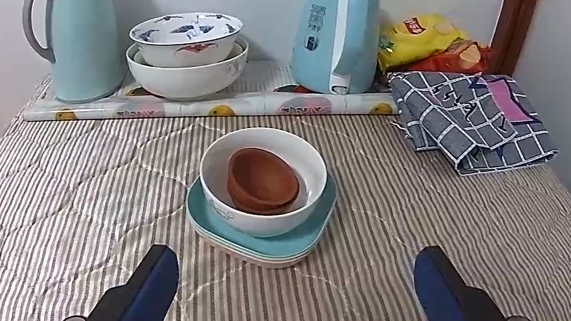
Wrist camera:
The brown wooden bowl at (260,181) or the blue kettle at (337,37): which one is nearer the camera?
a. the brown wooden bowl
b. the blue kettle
a
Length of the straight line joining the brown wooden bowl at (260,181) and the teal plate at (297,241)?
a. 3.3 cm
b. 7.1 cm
b
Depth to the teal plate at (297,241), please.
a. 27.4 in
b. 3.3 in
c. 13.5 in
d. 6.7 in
c
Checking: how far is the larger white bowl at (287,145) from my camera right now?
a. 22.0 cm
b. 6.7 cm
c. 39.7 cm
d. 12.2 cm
c
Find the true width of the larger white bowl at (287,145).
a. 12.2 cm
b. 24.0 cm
a
